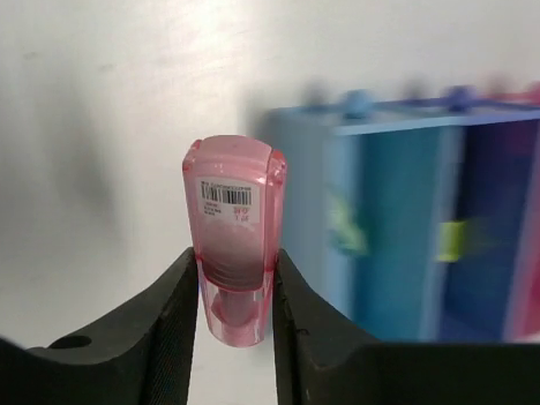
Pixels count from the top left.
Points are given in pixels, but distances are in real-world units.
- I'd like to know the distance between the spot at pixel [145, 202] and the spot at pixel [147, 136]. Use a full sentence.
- The Euclidean distance from the spot at pixel [145, 202] to the spot at pixel [147, 136] measures 1.5 inches.
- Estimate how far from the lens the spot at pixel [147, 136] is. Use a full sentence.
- Along the camera's viewing axis, the spot at pixel [147, 136] is 9.9 inches out.
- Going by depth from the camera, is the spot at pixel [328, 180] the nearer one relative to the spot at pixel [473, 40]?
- yes
